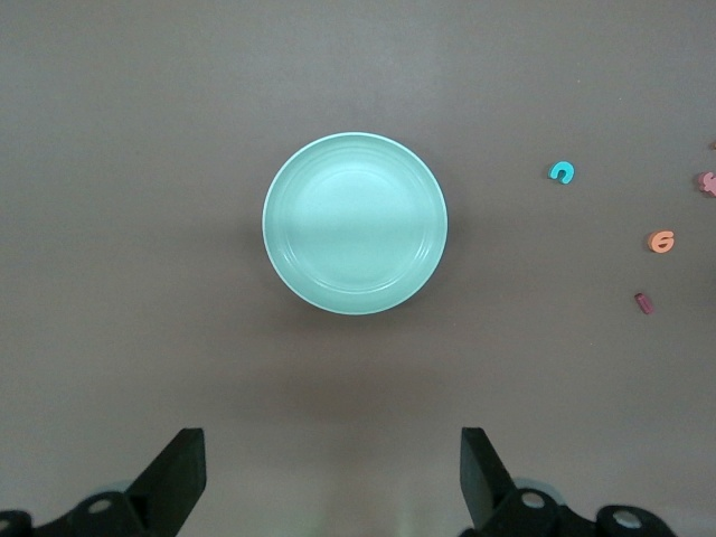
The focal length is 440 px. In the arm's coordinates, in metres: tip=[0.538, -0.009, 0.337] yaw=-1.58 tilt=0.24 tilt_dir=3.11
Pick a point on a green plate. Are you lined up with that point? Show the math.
Green plate: pixel (356, 215)
Spot straight below the gripper: (352, 231)
Error right in the image ≈ 0.005 m
Error up in the image ≈ 0.019 m
Image right, in the arm's axes = (cos(yaw), sin(yaw)) = (cos(-1.58), sin(-1.58)) = (-0.009, -1.000)
Image up, in the arm's axes = (-sin(yaw), cos(yaw)) = (1.000, -0.009)
Move = error right * image right + error up * image up = 0.005 * (-0.009, -1.000) + 0.019 * (1.000, -0.009) = (0.019, -0.005) m
Target = tip + move = (0.538, -0.009) + (0.019, -0.005) = (0.557, -0.014) m
Distance to move = sqrt(0.019^2 + (-0.005)^2) = 0.01965 m
Lined up (within 0.02 m)? 0.01965 < 0.02, so yes
